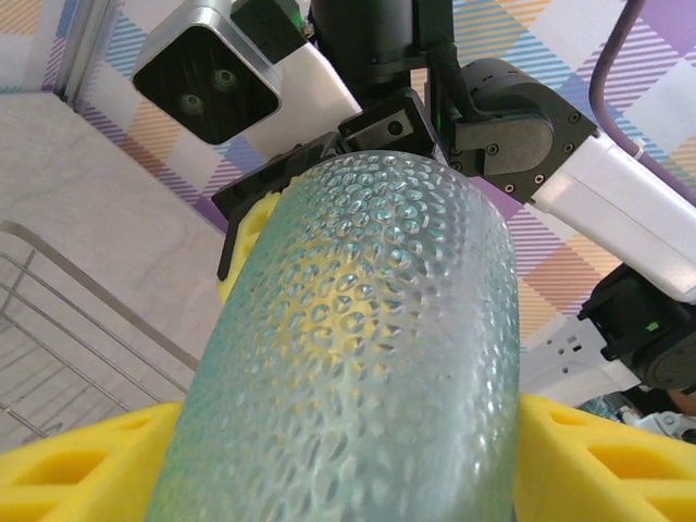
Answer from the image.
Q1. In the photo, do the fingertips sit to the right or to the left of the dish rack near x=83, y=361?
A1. Right.

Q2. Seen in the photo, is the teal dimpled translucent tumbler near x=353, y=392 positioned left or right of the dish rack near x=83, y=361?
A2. Right.

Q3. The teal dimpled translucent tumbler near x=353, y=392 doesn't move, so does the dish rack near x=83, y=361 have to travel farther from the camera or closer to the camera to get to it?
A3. Closer.

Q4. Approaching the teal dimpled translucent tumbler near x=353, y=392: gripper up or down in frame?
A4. Up.

